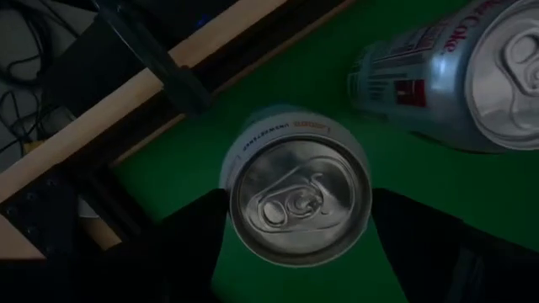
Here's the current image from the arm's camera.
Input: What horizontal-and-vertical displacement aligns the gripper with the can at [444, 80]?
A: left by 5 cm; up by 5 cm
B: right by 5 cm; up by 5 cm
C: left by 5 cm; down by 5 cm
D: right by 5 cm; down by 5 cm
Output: B
